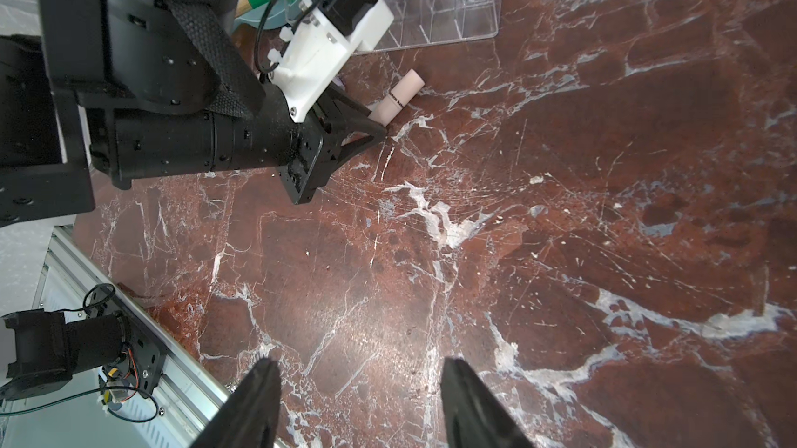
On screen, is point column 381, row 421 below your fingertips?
yes

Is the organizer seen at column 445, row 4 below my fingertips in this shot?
no

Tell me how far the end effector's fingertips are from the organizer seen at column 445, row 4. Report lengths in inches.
11.8 in

